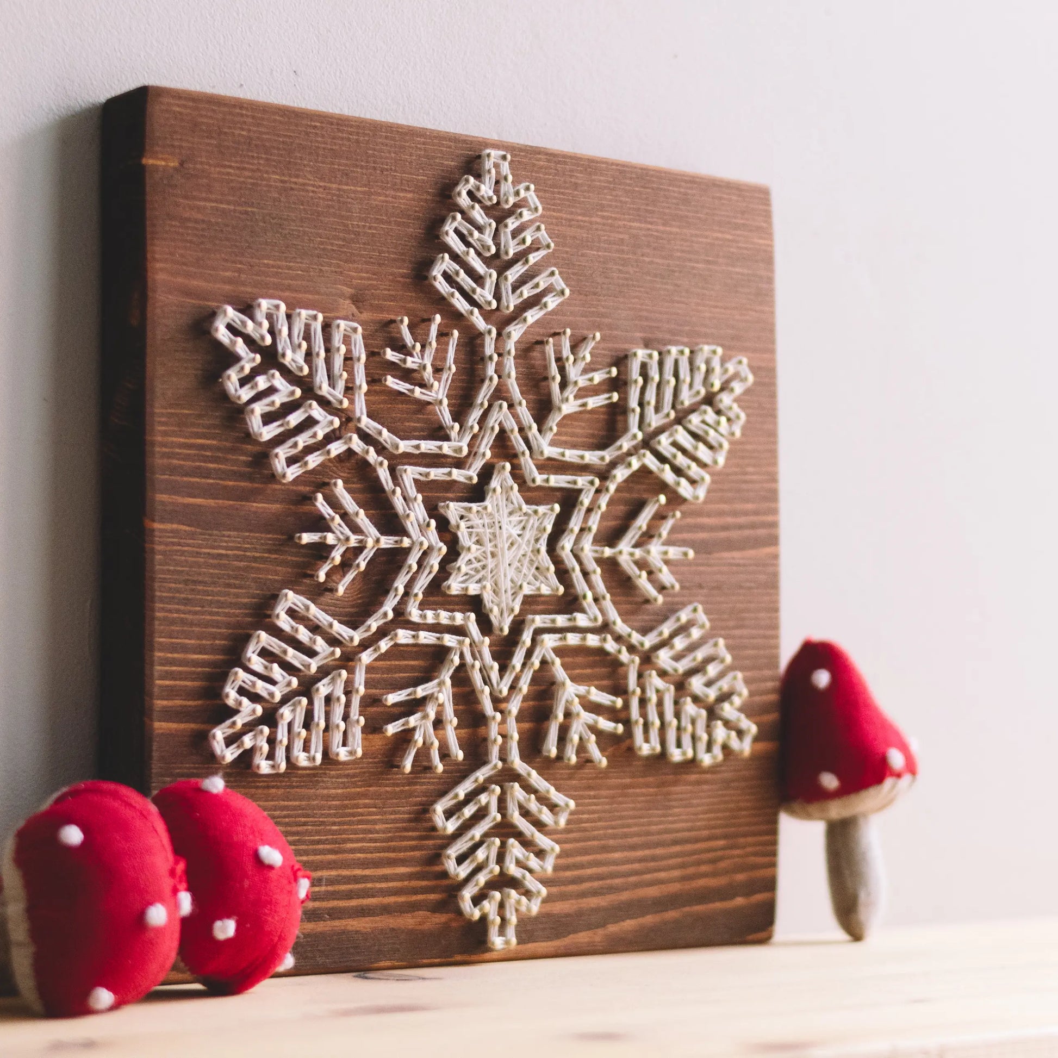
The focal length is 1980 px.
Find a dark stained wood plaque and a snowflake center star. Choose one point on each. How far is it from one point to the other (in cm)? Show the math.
Dark stained wood plaque: at (443, 526), depth ≈ 56.0 cm
Snowflake center star: at (502, 549), depth ≈ 56.5 cm
Difference in the image plane ≈ 1.8 cm
Depth difference = 56.5 - 56.0 = 0.5 cm
Straight-line distance = √(difference in the image plane² + depth difference²) = √(1.8² + 0.5²) = 1.9 cm
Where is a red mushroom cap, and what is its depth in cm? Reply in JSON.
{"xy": [233, 885], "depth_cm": 49.5}
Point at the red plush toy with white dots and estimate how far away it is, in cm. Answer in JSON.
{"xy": [842, 772], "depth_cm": 58.8}
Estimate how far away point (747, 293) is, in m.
0.616
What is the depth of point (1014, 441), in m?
0.691
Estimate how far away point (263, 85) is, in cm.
56.3
